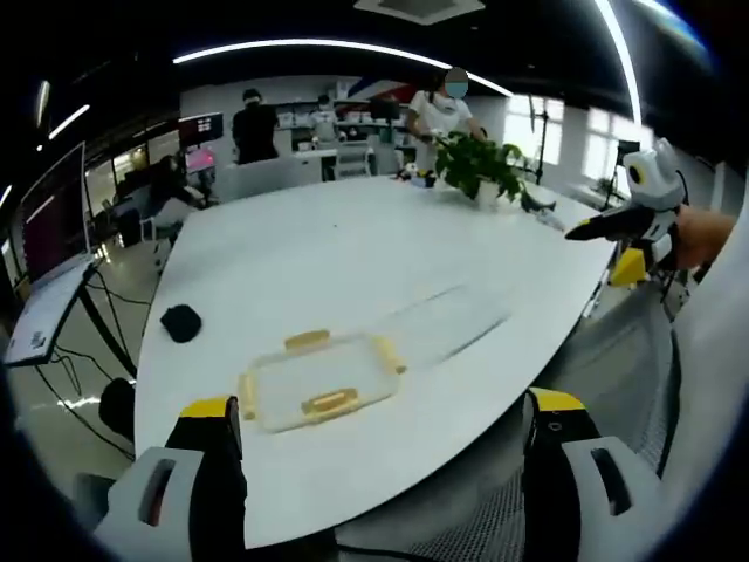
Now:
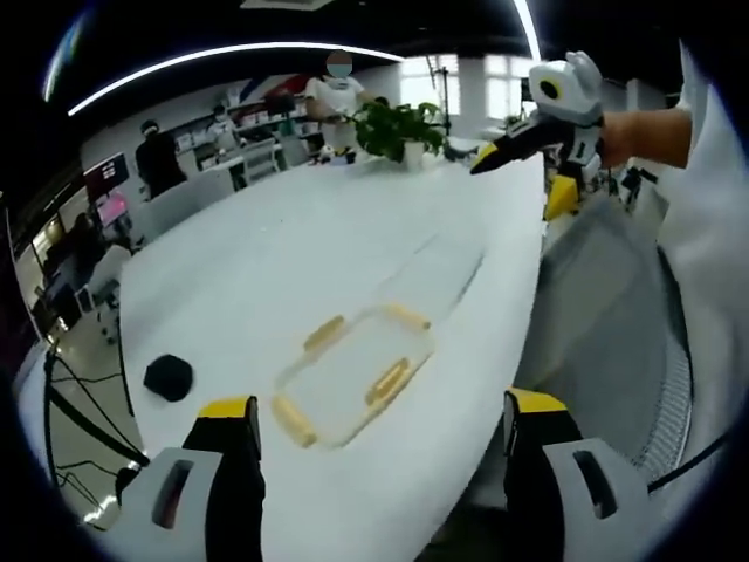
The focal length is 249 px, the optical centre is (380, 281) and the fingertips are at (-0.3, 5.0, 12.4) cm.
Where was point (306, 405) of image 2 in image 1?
[262, 390]
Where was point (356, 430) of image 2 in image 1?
[288, 427]
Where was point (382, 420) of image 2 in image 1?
[314, 431]
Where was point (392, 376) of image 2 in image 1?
[333, 399]
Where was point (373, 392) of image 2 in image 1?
[310, 404]
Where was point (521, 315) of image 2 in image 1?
[505, 398]
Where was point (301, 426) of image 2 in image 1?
[249, 402]
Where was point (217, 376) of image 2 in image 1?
[216, 337]
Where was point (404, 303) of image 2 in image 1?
[393, 341]
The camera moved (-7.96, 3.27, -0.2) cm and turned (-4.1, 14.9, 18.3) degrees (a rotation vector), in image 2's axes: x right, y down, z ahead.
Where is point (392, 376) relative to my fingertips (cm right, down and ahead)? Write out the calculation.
In image 1: (333, 399)
Lens distortion: small
With the camera's turn undone = (333, 399) rotated by (4.1, -14.9, -18.3) degrees = (305, 404)
Shift in x = 305 - 392 = -87 px
Pixels from centre = 305 - 380 = -75 px
Depth = (focal length * move right - pixels from centre * move ahead) / shift = (249 * (-7.96) - (-75) * (-0.2)) / (-87) = (-1982.04 - 15) / (-87) = -1997.04 / (-87) = 23.0 cm
Right of the camera ~ 1.1 cm
Down from the camera ~ 9.2 cm
From the fingertips = (right, down, depth) - fingertips = (1.1, 9.2, 23.0) - (-0.3, 5.0, 12.4) = (1.4, 4.2, 10.6) cm
Between the fingers? no
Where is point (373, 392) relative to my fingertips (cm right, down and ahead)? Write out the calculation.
In image 1: (310, 404)
Lens distortion: noticeable, but triangulation still works here
With the camera's turn undone = (310, 404) rotated by (4.1, -14.9, -18.3) degrees = (282, 420)
Shift in x = 282 - 373 = -91 px
Pixels from centre = 282 - 380 = -98 px
Depth = (focal length * move right - pixels from centre * move ahead) / shift = (249 * (-7.96) - (-98) * (-0.2)) / (-91) = (-1982.04 - 19.6) / (-91) = -2001.64 / (-91) = 22.0 cm
Right of the camera ~ -0.7 cm
Down from the camera ~ 10.6 cm
From the fingertips = (right, down, depth) - fingertips = (-0.7, 10.6, 22.0) - (-0.3, 5.0, 12.4) = (-0.4, 5.6, 9.6) cm
Between the fingers? no
